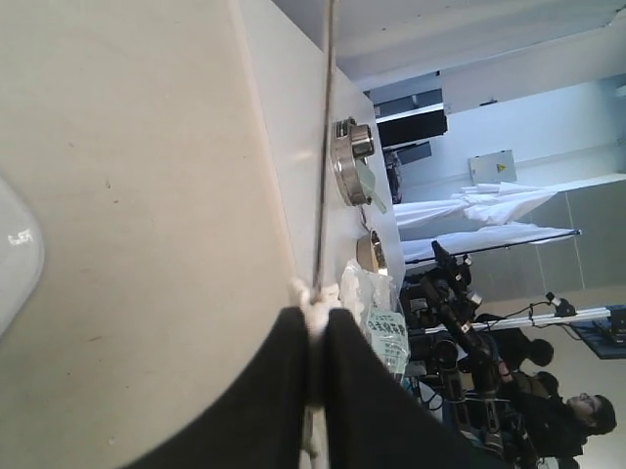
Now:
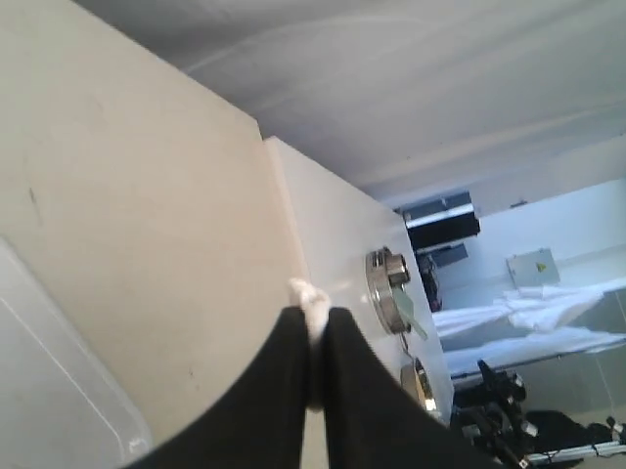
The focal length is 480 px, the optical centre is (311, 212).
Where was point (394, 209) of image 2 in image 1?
[364, 91]
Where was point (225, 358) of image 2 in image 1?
[155, 181]
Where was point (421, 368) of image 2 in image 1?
[376, 240]
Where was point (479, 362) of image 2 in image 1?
[433, 242]
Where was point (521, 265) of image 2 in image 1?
[482, 165]
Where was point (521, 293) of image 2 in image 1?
[479, 188]
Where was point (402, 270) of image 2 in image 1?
[367, 140]
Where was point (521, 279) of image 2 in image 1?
[480, 179]
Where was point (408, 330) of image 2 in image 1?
[368, 202]
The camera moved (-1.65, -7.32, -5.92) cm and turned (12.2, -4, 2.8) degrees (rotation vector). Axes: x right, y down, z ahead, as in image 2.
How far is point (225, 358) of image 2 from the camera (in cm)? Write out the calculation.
In image 1: (155, 181)
Lens distortion: small
Without the rotation = (155, 181) rotated by (-12.2, 4, -2.8) degrees = (191, 290)
Parallax in y = 290 - 358 = -68 px
Pixels from centre = 290 - 212 = 78 px
Depth = (focal length · move down - pixels from centre · move ahead) / parallax = (480 · (-7.32) - 78 · (-5.92)) / (-68) = (-3513.6 - (-461.76)) / (-68) = -3051.84 / (-68) = 44.9 cm
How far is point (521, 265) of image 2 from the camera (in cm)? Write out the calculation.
In image 1: (482, 165)
Lens distortion: small
Without the rotation = (482, 165) rotated by (-12.2, 4, -2.8) degrees = (521, 258)
Parallax in y = 258 - 265 = -7 px, too small to triangulate
Estimated depth ≈ 511.6 cm
